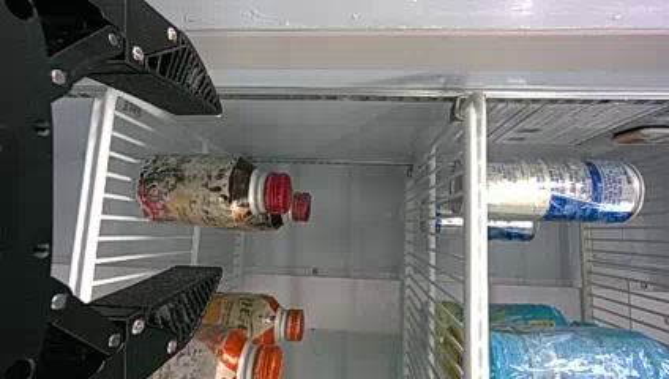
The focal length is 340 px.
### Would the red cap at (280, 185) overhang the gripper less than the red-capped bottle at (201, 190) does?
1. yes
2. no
1

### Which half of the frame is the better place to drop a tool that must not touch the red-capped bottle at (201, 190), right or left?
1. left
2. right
2

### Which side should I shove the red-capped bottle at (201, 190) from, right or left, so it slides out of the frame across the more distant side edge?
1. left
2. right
1

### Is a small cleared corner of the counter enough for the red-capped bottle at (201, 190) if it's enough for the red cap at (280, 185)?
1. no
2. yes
1

